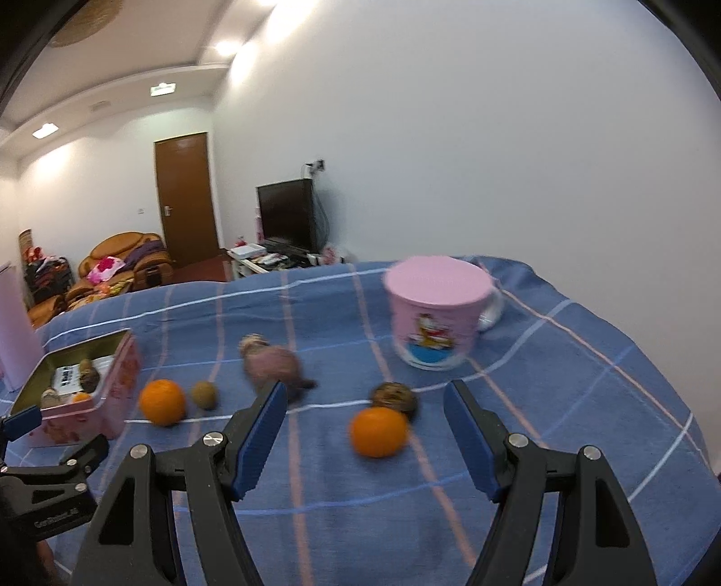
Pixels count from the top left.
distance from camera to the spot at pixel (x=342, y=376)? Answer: 261 millimetres.
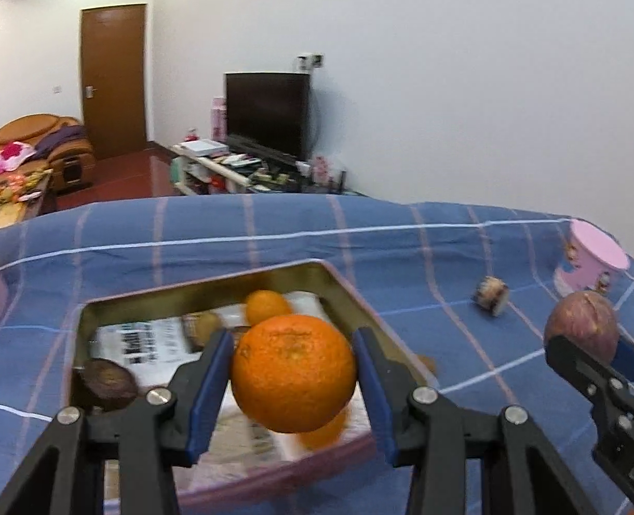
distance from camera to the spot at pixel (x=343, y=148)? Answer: 1493 millimetres.
